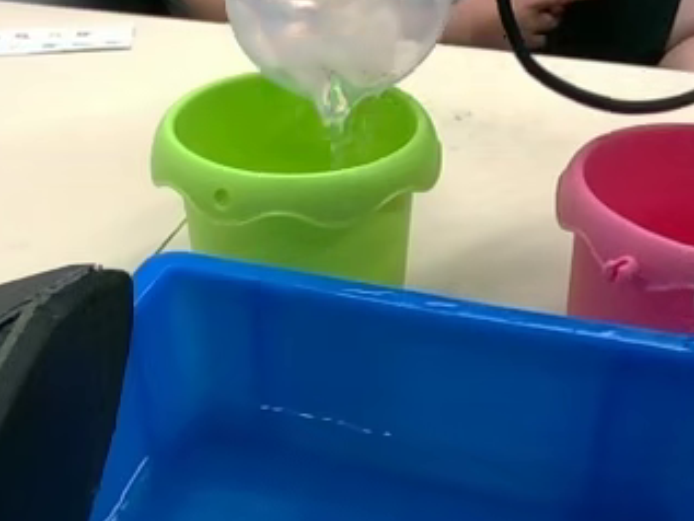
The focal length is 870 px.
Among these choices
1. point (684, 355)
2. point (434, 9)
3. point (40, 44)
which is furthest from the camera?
point (40, 44)

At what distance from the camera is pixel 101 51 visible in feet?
2.48

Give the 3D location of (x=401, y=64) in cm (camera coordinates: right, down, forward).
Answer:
(2.2, -8.2, 35.7)

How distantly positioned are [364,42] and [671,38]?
684mm

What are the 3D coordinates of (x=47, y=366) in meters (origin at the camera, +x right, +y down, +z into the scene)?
(-0.026, 0.009, 0.074)

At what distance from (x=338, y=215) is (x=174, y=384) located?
84mm

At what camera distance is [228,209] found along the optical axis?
319 millimetres

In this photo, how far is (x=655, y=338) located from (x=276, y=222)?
0.14 m

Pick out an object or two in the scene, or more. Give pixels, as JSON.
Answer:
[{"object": "green bucket", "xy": [294, 176]}]

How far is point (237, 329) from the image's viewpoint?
29.9 cm

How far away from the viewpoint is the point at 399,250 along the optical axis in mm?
350

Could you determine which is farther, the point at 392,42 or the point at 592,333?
the point at 392,42

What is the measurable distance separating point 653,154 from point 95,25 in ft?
1.97

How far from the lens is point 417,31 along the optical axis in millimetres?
347

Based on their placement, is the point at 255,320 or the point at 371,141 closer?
the point at 255,320

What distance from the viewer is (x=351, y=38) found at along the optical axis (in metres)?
0.35

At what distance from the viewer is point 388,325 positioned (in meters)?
0.29

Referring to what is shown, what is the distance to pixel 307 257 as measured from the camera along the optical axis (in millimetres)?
337
